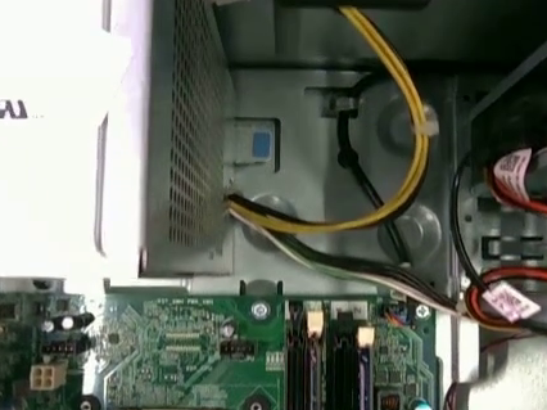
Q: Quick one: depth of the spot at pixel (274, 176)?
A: About 24.5 centimetres
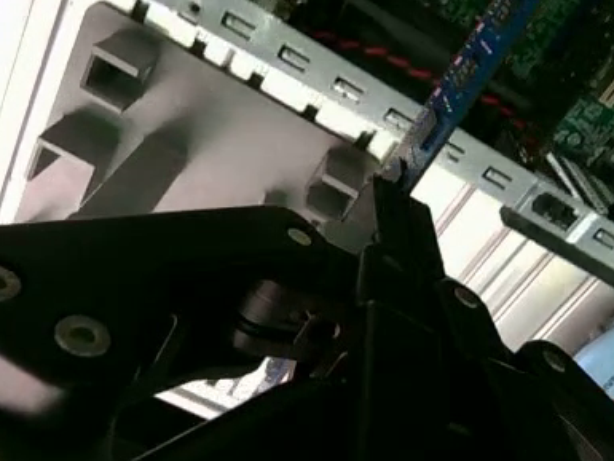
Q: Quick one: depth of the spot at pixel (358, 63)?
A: About 23.3 centimetres
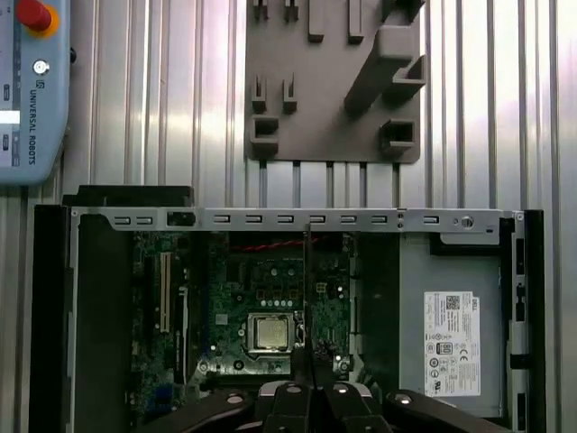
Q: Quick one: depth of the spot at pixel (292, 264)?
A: About 40.6 centimetres
